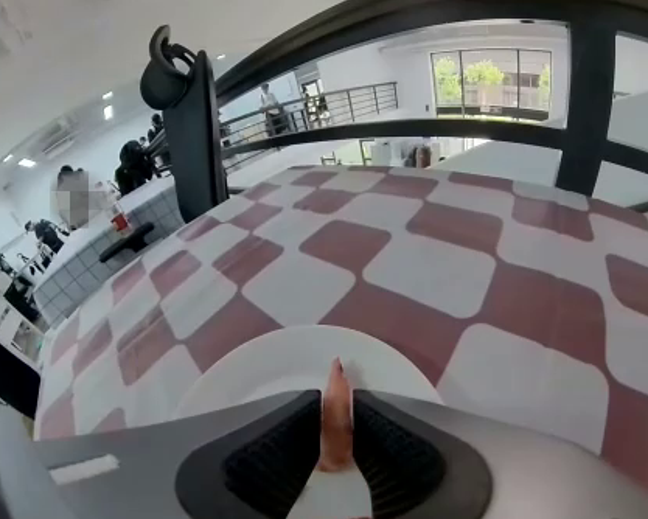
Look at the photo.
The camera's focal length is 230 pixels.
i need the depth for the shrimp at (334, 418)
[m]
0.093 metres

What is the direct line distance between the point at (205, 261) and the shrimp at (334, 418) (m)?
0.239 metres

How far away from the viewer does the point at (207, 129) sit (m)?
0.436 metres

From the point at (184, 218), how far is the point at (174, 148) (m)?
0.258 metres

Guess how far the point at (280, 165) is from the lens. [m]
4.517 metres

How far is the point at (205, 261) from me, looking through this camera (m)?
0.268 metres

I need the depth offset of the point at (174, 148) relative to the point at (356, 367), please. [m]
0.548 metres

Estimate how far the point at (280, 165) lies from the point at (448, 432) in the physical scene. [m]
4.945 metres

